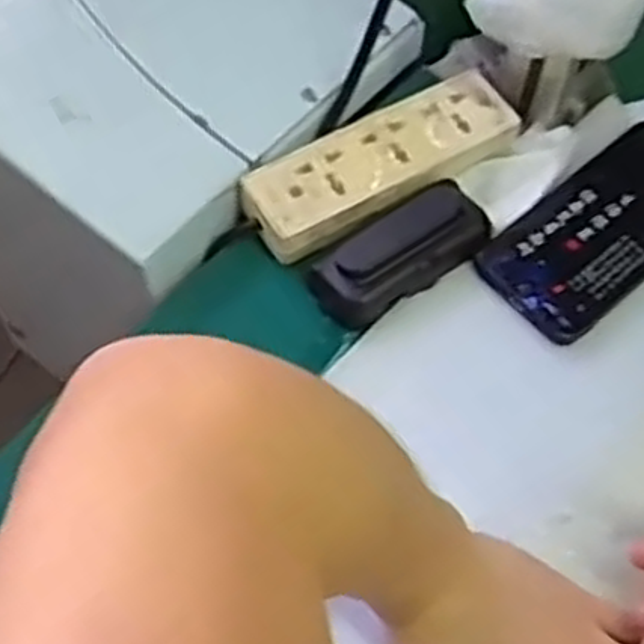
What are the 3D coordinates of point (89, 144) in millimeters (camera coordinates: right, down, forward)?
(-136, -104, 617)

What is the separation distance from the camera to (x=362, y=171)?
61.0cm

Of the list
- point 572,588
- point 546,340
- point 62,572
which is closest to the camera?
point 62,572

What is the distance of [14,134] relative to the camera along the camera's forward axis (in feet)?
2.048

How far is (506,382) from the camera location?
610 millimetres

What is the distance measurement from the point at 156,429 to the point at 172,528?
0.031m

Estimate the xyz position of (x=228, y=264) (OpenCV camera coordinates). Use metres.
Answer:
(-0.056, -0.034, 0.626)

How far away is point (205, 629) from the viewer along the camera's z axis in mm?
203

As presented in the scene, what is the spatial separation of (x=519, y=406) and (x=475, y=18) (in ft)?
0.724

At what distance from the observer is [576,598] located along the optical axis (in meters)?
0.492

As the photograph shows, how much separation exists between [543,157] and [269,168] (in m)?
0.169

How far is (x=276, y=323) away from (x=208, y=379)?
33.4cm

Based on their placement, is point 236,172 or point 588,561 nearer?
point 588,561

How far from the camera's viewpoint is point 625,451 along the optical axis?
1.906 feet

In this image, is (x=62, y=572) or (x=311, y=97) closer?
(x=62, y=572)

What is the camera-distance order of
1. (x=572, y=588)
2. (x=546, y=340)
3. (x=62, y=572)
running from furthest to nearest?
(x=546, y=340), (x=572, y=588), (x=62, y=572)

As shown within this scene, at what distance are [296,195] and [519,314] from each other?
5.73 inches

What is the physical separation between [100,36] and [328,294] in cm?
22.4

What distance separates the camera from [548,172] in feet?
2.120

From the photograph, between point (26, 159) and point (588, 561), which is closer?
point (588, 561)

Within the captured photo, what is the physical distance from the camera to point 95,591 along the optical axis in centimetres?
20.7

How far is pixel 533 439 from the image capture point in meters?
0.608

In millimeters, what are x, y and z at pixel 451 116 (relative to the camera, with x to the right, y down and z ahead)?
(79, -124, 639)
